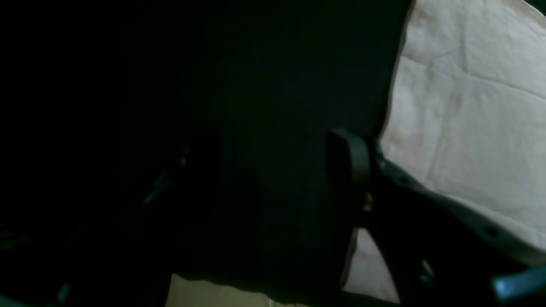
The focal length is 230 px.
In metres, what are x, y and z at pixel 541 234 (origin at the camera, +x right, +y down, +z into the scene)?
(0.244, 0.073, 0.209)

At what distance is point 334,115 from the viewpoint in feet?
0.711

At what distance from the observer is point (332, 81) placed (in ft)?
0.718

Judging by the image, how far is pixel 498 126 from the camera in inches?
8.46

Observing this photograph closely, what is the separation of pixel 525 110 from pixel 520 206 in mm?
91

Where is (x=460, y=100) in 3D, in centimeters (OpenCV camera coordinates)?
(17.2, -5.2, 21.6)

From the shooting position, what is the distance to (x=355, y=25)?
0.222m

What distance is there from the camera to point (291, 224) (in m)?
0.211

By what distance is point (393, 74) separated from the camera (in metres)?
0.219

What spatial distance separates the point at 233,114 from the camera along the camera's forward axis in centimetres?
21.8

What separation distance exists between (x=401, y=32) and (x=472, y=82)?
8.3cm

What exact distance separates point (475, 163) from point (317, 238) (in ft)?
0.531

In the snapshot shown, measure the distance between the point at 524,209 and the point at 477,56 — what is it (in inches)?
5.90

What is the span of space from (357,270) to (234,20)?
0.261m

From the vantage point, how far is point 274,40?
0.222 metres

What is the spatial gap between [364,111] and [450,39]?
11.1cm

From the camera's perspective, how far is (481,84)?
0.713 feet

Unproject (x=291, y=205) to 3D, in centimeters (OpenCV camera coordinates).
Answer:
(1.3, 4.5, 21.3)
